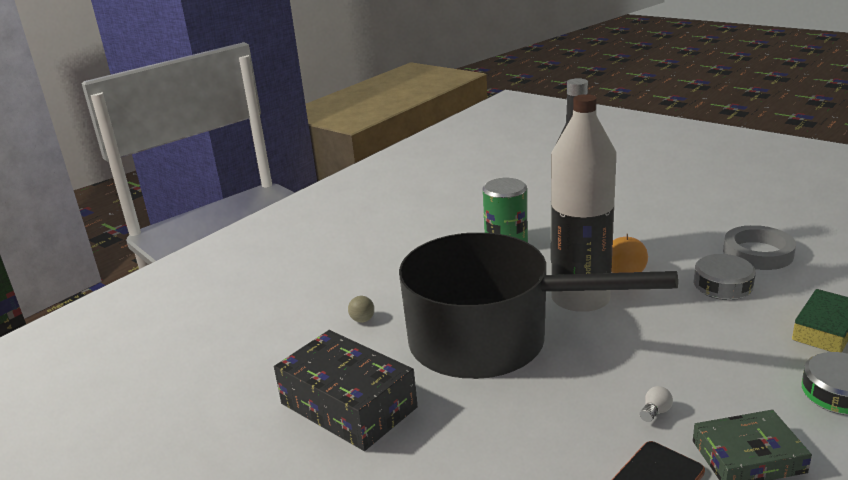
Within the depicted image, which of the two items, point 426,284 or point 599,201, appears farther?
point 426,284

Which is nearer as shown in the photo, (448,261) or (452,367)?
(452,367)

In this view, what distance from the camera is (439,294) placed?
1.18 m

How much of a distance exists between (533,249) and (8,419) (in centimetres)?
73.6

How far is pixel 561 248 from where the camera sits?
1121 millimetres

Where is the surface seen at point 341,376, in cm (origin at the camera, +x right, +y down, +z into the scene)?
(-10.1, 16.7, 95.7)

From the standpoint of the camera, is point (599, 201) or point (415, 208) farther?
point (415, 208)

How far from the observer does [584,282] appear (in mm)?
998

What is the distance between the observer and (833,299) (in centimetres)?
107.4

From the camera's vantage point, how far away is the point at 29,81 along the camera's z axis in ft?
7.70

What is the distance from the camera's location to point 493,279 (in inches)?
46.34

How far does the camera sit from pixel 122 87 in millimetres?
1825

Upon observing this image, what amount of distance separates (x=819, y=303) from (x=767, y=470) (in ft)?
1.09

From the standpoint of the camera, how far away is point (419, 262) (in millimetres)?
1132

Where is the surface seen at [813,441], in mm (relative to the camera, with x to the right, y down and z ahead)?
(441, 228, 888)

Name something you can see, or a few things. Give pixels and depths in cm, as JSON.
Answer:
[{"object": "can", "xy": [506, 207], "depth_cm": 128.0}, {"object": "ball", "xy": [361, 309], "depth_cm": 114.7}]

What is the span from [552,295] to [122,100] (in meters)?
1.18

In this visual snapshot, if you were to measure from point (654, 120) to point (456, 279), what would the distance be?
881mm
